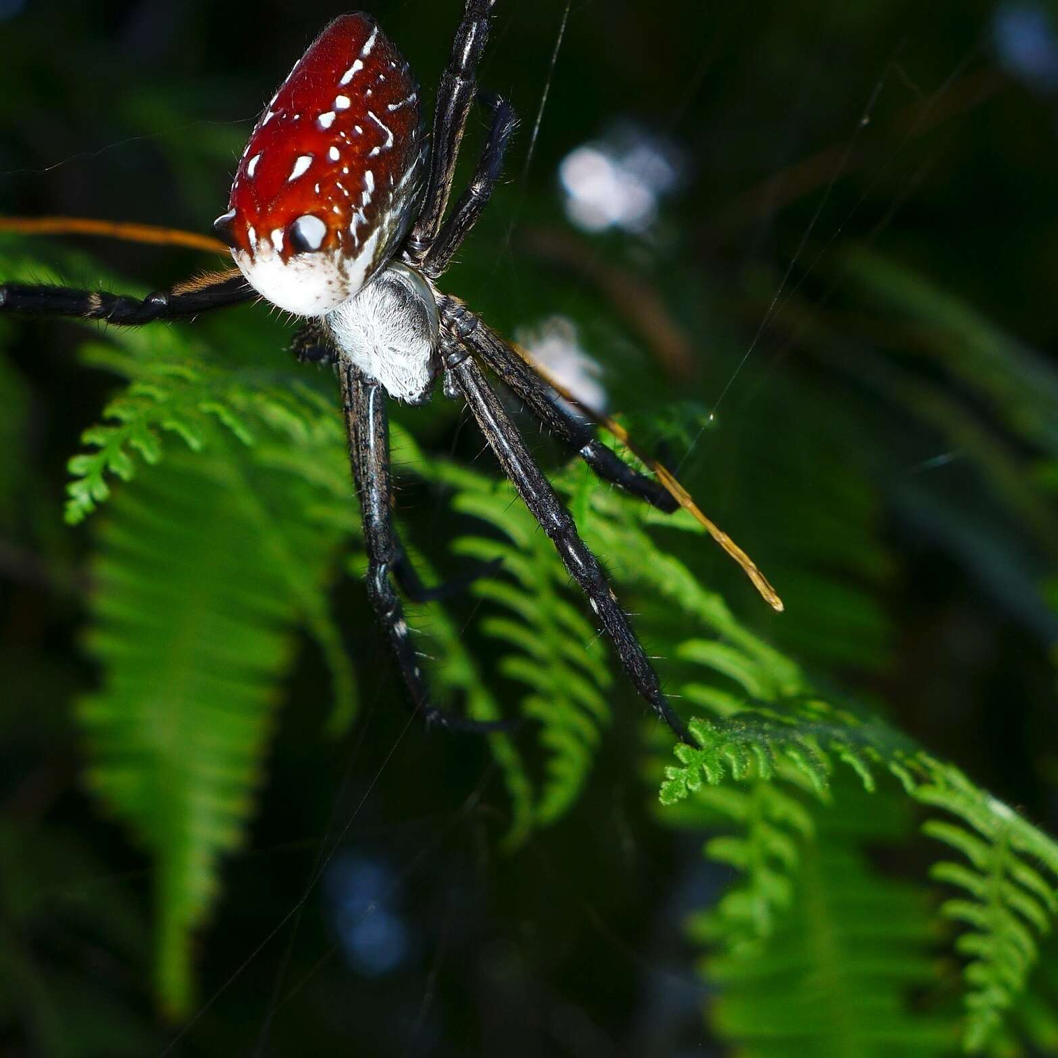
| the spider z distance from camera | 9 cm |
